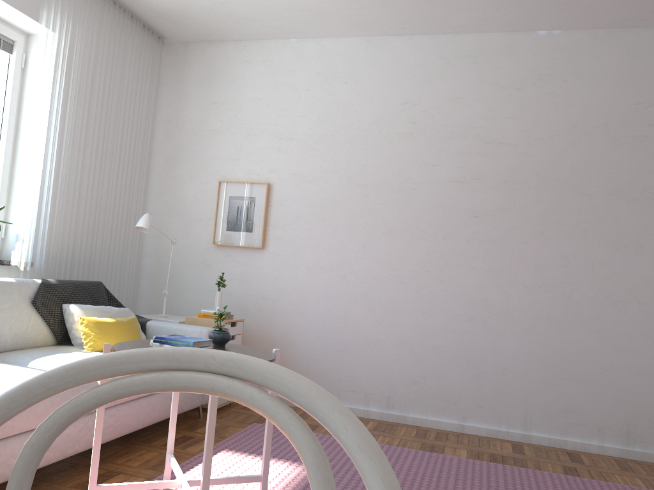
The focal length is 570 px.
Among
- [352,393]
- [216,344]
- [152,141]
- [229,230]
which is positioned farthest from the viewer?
[152,141]

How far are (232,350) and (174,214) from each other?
2742 mm

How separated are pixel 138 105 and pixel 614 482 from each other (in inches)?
164

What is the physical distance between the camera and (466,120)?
4.16 m

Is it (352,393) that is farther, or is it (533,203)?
(352,393)

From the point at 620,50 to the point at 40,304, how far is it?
13.4 feet

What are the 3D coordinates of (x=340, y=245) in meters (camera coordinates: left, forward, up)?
(-0.10, 4.35, 0.07)

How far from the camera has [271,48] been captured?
15.2ft

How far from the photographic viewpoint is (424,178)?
4.21m

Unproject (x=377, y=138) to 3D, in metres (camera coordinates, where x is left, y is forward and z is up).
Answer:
(-0.39, 4.33, 0.89)

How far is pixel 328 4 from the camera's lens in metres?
3.95

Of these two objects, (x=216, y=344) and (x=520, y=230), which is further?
(x=520, y=230)

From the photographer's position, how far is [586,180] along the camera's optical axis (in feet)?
12.8

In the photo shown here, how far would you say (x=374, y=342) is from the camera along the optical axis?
423 cm

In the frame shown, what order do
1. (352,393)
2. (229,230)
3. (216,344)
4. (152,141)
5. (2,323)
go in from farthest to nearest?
1. (152,141)
2. (229,230)
3. (352,393)
4. (2,323)
5. (216,344)

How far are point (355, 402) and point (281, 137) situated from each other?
2.15 m

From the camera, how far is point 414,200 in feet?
13.9

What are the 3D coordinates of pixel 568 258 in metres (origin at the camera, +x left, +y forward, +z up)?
(-1.67, 3.91, -0.02)

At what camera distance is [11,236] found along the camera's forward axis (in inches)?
146

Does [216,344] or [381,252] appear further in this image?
[381,252]

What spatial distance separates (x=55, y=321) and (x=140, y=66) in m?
2.23

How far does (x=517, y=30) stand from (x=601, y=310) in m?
2.07

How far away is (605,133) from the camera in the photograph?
154 inches
